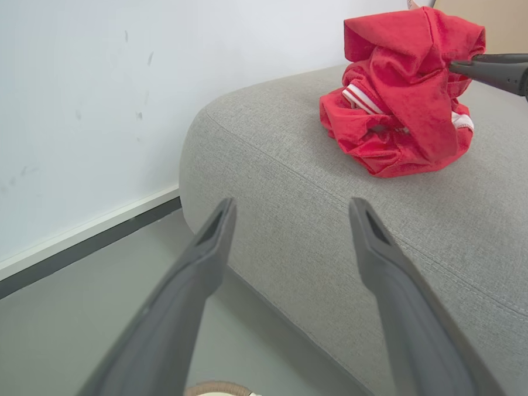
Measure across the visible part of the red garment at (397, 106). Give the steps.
Real span: about 18.6 cm
Opposite edges: (387, 176), (411, 10)
Span in pixels = sqrt((411 - 387)^2 + (176 - 10)^2) = 168 px
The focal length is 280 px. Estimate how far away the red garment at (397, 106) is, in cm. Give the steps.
Distance = focal length * real span / span in pixels = 280 * 18.6 / 168 = 31.0 cm
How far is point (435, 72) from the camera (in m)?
0.30
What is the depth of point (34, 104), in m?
0.35
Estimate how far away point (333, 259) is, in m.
0.32
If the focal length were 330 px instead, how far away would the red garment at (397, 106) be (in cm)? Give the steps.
Distance = focal length * real span / span in pixels = 330 * 18.6 / 168 = 36.5 cm
